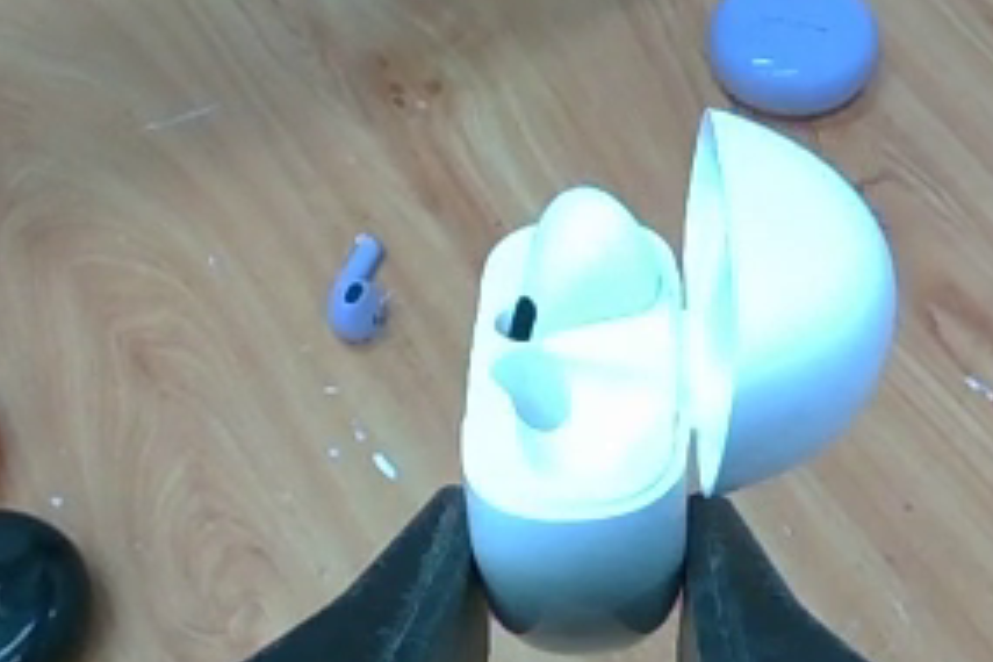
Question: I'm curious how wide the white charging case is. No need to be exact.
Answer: 48 millimeters

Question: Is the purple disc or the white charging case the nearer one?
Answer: the white charging case

